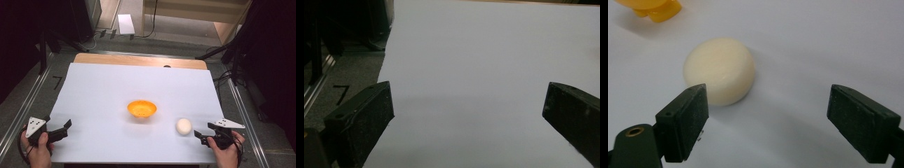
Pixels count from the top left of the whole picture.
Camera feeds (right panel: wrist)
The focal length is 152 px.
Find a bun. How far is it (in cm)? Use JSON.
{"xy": [719, 70], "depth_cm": 13.2}
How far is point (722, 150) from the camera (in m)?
0.130
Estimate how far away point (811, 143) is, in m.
0.122
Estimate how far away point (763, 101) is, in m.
0.146
